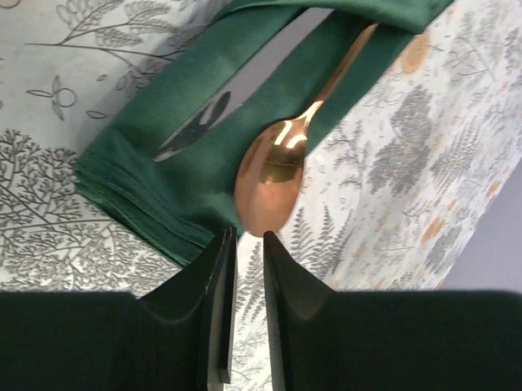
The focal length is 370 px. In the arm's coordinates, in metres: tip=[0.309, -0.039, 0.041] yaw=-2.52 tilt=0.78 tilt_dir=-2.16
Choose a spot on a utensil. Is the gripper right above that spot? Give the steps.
Utensil: pixel (257, 70)
Where the gripper would land: (216, 210)
Offset right in the image ≈ 0.025 m
Offset up in the image ≈ 0.056 m
Image right, in the arm's axes = (cos(yaw), sin(yaw)) = (cos(-2.52), sin(-2.52)) = (-0.813, -0.582)
Image up, in the arm's axes = (-sin(yaw), cos(yaw)) = (0.582, -0.813)
Move = offset right * image right + offset up * image up = 0.025 * (-0.813, -0.582) + 0.056 * (0.582, -0.813) = (0.012, -0.060) m
Target = tip + move = (0.309, -0.039) + (0.012, -0.060) = (0.321, -0.099) m
Distance to move = sqrt(0.012^2 + (-0.060)^2) = 0.061 m
Lined up (within 0.02 m)? 0.061 >= 0.02, so no
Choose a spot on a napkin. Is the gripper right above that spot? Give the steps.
Napkin: pixel (168, 198)
Where the gripper would land: (216, 210)
Offset right in the image ≈ -0.020 m
Offset up in the image ≈ 0.015 m
Image right, in the arm's axes = (cos(yaw), sin(yaw)) = (cos(-2.52), sin(-2.52)) = (-0.813, -0.582)
Image up, in the arm's axes = (-sin(yaw), cos(yaw)) = (0.582, -0.813)
Move = offset right * image right + offset up * image up = -0.020 * (-0.813, -0.582) + 0.015 * (0.582, -0.813) = (0.025, -0.001) m
Target = tip + move = (0.309, -0.039) + (0.025, -0.001) = (0.334, -0.040) m
Distance to move = sqrt(0.025^2 + (-0.001)^2) = 0.025 m
Lined up (within 0.02 m)? 0.025 >= 0.02, so no
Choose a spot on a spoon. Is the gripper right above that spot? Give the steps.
Spoon: pixel (273, 163)
Where the gripper would land: (216, 210)
Offset right in the image ≈ 0.030 m
Offset up in the image ≈ 0.014 m
Image right, in the arm's axes = (cos(yaw), sin(yaw)) = (cos(-2.52), sin(-2.52)) = (-0.813, -0.582)
Image up, in the arm's axes = (-sin(yaw), cos(yaw)) = (0.582, -0.813)
Move = offset right * image right + offset up * image up = 0.030 * (-0.813, -0.582) + 0.014 * (0.582, -0.813) = (-0.016, -0.029) m
Target = tip + move = (0.309, -0.039) + (-0.016, -0.029) = (0.293, -0.068) m
Distance to move = sqrt((-0.016)^2 + (-0.029)^2) = 0.033 m
Lined up (within 0.02 m)? 0.033 >= 0.02, so no
